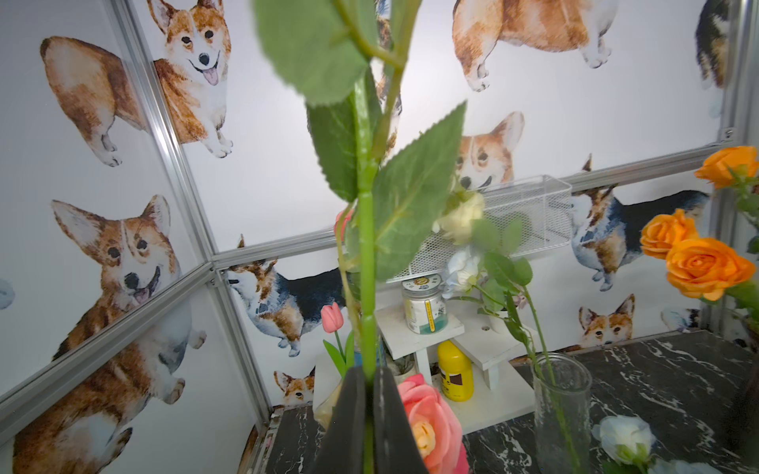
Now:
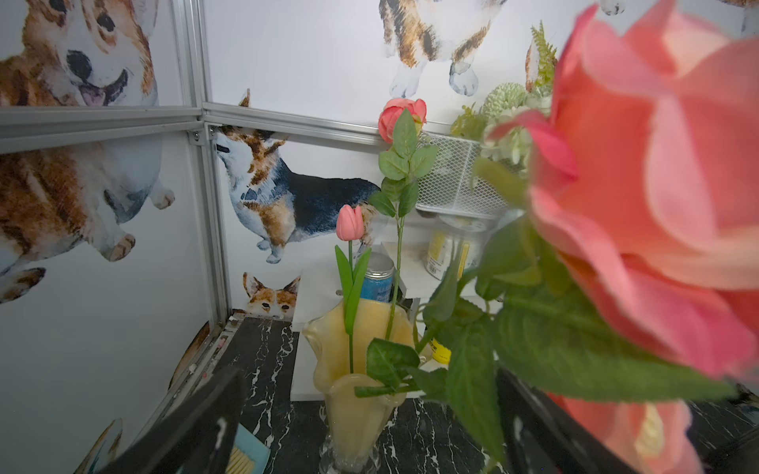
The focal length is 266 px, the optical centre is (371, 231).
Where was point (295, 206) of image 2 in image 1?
[299, 304]
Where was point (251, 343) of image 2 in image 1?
[292, 433]
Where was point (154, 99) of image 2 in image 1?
[179, 273]
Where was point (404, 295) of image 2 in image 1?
[392, 357]
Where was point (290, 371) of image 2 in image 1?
hidden
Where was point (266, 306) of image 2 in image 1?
[299, 395]
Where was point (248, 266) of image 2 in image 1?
[275, 365]
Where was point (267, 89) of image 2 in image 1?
[254, 229]
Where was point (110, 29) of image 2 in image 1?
[145, 246]
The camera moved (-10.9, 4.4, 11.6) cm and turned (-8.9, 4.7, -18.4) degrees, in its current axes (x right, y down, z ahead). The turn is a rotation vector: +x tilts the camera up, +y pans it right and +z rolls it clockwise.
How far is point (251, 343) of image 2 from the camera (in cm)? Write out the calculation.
In image 1: (292, 433)
Lens distortion: small, but non-square pixels can throw off triangulation
Estimated depth ≈ 56.0 cm
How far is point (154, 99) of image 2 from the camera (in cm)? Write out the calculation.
In image 1: (179, 273)
Lens distortion: small, but non-square pixels can throw off triangulation
Estimated depth ≈ 38.8 cm
